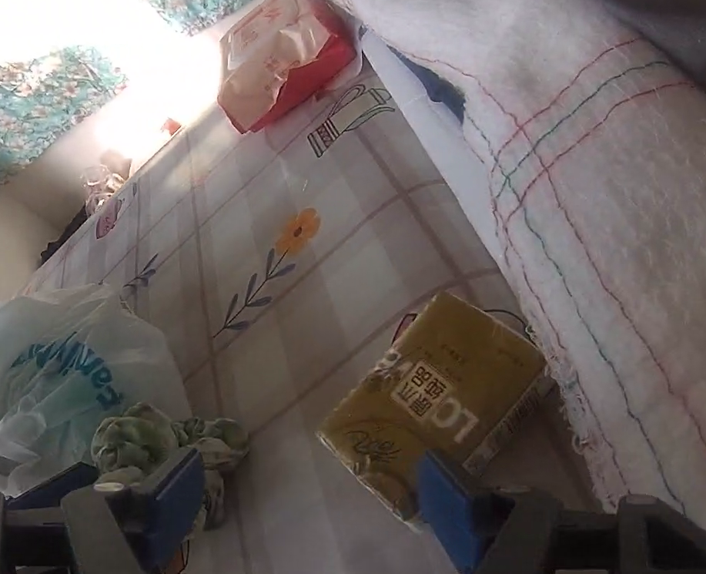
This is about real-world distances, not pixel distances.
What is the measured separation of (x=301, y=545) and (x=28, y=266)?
6.493 feet

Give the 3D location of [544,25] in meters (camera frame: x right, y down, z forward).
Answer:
(0.075, -0.101, 0.198)

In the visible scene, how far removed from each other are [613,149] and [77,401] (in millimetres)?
277

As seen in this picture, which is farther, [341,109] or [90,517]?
[341,109]

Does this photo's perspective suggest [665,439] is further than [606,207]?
No

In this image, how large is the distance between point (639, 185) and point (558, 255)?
34 mm

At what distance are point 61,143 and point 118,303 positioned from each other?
5.941ft

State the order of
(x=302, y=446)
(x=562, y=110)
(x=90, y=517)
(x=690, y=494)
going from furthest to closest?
(x=302, y=446) > (x=562, y=110) > (x=690, y=494) > (x=90, y=517)

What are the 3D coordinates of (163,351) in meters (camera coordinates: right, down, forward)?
(-0.114, 0.038, 0.335)

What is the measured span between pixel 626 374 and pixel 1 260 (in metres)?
2.053

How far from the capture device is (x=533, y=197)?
18.3 centimetres

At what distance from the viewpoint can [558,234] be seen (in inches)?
6.84

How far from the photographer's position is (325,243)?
0.333 metres

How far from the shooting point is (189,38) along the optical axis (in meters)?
1.751

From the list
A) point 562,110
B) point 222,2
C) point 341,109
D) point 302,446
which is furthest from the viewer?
point 222,2

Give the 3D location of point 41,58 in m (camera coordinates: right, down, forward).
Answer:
(-1.021, -0.787, 1.624)

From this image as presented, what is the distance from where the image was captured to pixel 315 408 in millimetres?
270

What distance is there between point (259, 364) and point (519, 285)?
0.548ft

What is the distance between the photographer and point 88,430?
10.76 inches

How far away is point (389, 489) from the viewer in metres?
0.184

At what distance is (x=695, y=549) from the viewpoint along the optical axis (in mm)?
67

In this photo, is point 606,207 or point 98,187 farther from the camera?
point 98,187

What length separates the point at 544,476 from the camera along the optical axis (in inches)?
7.41
